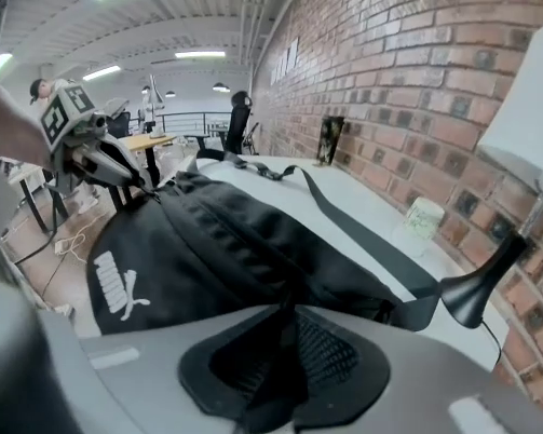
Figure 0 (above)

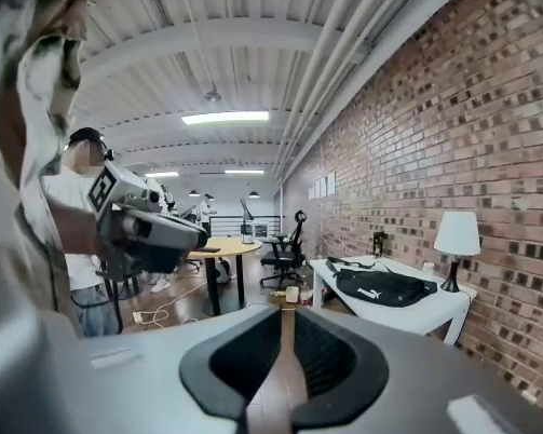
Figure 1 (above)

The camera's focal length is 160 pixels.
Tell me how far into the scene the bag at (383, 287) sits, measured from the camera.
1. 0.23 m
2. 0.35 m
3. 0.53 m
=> 3. 0.53 m
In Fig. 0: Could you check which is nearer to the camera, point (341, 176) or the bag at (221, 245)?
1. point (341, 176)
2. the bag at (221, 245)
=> 2. the bag at (221, 245)
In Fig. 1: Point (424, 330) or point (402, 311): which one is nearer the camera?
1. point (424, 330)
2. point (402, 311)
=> 1. point (424, 330)
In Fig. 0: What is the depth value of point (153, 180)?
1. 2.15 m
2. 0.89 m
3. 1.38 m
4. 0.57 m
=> 3. 1.38 m
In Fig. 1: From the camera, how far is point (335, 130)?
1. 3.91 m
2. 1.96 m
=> 2. 1.96 m
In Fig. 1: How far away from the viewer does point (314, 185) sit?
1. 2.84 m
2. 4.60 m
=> 1. 2.84 m
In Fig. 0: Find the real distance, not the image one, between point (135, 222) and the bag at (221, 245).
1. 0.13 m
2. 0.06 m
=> 1. 0.13 m
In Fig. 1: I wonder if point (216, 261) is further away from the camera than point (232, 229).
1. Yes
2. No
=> 2. No
